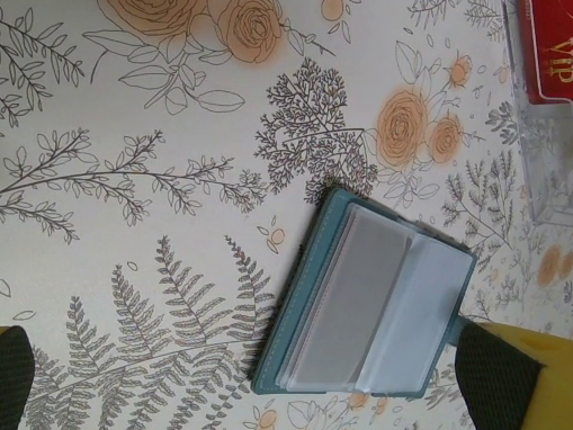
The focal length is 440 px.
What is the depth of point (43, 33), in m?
0.130
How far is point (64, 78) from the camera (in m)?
0.136
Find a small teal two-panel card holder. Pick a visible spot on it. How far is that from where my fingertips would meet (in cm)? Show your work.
Where the fingertips would meet: pixel (243, 345), depth ≈ 9.4 cm
Small teal two-panel card holder: pixel (369, 313), depth ≈ 23.3 cm
Forward = object depth − fingertip depth = 23.3 − 9.4 = 13.9 cm
Right of the fingertips ≈ 7.0 cm
Down from the fingertips ≈ 3.4 cm
Straight-line distance = √(forward² + right² + down²) = √(13.9² + 7.0² + 3.4²) = 15.9 cm
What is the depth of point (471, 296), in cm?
31.3
